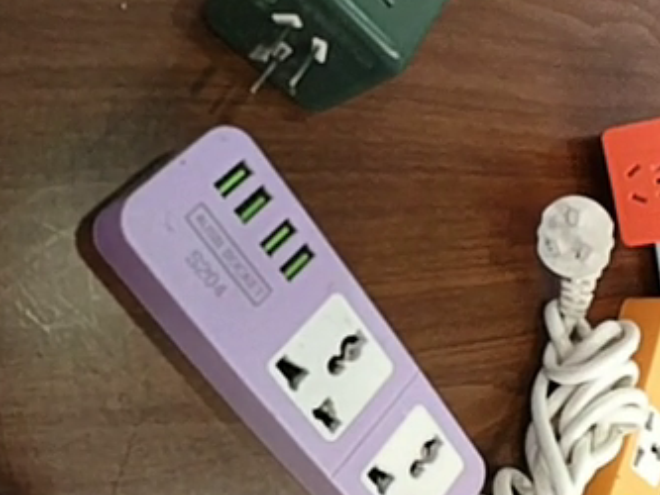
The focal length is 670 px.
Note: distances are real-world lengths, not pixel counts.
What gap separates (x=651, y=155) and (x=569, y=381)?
0.387ft

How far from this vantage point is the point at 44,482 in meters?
0.175

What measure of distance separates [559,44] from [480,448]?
21.4cm

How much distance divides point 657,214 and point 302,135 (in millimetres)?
182

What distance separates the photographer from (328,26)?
19.1 cm

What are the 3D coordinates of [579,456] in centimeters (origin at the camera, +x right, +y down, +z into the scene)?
(10.6, 8.6, 25.7)

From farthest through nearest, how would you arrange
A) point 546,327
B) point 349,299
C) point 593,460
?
point 546,327 → point 593,460 → point 349,299

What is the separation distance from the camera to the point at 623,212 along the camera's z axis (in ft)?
1.016

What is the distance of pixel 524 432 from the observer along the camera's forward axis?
0.946ft

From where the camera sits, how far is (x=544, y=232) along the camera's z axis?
0.916 ft

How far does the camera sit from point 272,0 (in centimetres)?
19.2

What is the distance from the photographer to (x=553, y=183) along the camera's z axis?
1.040 ft

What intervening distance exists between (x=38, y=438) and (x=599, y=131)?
31.4cm

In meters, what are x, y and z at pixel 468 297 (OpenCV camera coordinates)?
(0.058, 0.021, 0.276)

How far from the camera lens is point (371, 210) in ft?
0.827

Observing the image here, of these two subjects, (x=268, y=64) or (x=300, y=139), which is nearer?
(x=268, y=64)

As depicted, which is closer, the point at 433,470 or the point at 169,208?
the point at 169,208

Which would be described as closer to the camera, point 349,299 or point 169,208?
point 169,208

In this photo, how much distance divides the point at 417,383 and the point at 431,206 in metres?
0.081

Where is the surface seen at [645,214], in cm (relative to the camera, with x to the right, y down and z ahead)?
(15.5, -1.8, 30.4)

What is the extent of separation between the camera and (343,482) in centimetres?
19.7

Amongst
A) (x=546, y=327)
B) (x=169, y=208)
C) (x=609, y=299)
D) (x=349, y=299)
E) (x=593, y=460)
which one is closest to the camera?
(x=169, y=208)

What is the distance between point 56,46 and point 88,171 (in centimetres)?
4.2
